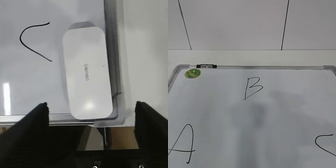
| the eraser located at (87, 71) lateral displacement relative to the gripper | left by 0.3 cm |
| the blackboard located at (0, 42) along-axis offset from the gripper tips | 18.8 cm |
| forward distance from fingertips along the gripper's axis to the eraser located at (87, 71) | 11.7 cm |
